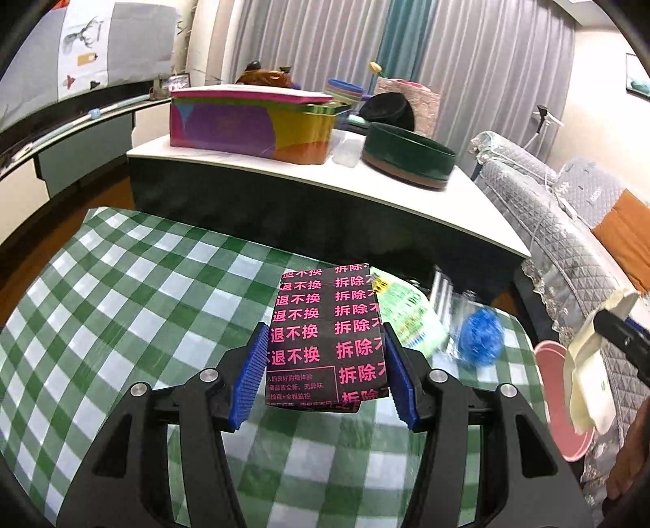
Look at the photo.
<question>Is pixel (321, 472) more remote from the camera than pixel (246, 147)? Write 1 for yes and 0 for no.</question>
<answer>0</answer>
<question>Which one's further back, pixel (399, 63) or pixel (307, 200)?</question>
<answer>pixel (399, 63)</answer>
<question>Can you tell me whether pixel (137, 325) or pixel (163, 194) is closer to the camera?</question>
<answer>pixel (137, 325)</answer>
